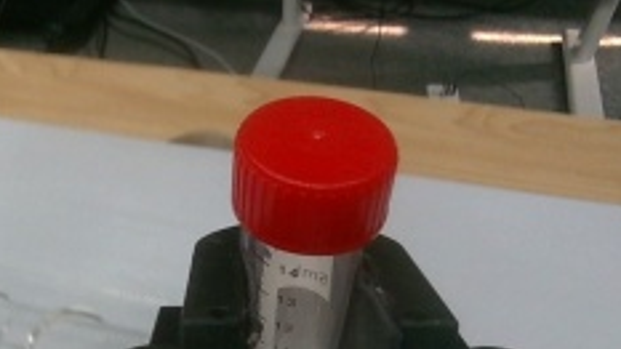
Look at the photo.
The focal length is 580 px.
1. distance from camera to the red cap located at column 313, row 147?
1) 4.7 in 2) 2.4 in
2
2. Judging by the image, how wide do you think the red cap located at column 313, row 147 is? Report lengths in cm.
1.6 cm
